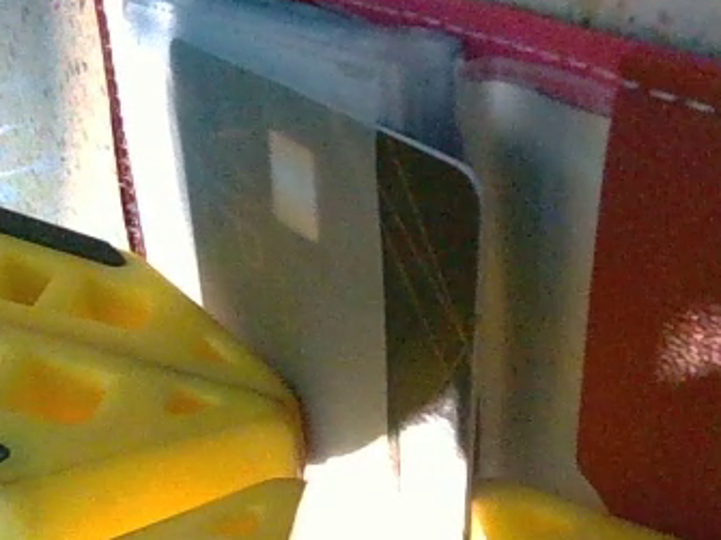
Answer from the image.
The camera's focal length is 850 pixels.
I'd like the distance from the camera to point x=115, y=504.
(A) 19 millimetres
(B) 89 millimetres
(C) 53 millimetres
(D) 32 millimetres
(B)

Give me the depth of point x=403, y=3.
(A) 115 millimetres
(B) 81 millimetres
(B)

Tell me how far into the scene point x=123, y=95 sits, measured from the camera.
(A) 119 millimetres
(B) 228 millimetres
(A)

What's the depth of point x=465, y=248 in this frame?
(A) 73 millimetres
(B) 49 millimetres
(A)

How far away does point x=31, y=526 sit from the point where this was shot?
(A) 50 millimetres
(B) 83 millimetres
(B)

